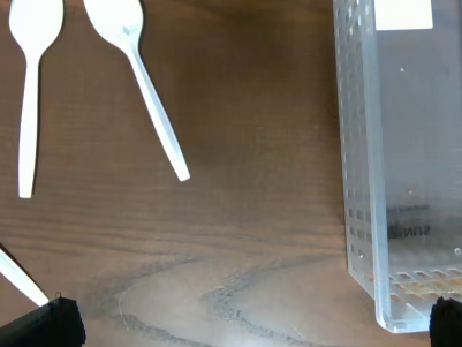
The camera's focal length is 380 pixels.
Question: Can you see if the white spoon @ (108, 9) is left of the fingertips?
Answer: Yep

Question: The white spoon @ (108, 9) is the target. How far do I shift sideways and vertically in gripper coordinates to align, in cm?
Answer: Left 10.7cm; up 6.9cm

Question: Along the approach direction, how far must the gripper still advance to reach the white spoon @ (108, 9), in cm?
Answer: Around 23.7cm

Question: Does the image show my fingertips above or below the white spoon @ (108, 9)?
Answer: Below

